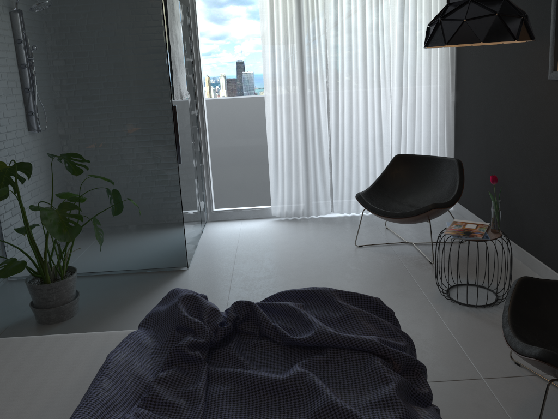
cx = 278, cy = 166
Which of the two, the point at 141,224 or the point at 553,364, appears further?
the point at 141,224

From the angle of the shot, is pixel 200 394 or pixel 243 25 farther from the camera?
pixel 243 25

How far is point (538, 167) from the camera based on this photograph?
3270 millimetres

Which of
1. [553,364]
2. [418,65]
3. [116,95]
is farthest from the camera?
[418,65]

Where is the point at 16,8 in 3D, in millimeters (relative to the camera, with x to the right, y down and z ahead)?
(-1834, -1101, 3358)

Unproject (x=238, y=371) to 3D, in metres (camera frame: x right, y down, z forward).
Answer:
(-0.13, 0.65, 1.53)

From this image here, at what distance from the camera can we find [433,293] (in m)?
3.15

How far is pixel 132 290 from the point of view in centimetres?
345

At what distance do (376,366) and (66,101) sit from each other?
2.94 m

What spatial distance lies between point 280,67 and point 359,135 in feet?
3.34

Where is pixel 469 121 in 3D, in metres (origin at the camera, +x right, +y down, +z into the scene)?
(1.73, -0.41, 4.37)

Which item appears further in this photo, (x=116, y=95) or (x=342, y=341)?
(x=116, y=95)

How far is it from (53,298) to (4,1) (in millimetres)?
2059

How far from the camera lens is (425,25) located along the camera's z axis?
455 cm

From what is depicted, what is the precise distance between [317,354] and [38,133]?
112 inches

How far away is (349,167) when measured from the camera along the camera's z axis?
478 cm

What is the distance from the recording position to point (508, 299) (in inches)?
87.2

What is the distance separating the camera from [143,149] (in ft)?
11.7

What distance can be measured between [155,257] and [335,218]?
1.88 m

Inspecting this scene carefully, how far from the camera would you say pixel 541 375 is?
2293 millimetres

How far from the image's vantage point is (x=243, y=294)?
328 centimetres

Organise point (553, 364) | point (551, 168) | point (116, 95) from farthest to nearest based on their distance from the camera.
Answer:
point (116, 95), point (551, 168), point (553, 364)

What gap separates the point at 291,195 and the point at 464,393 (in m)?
2.82
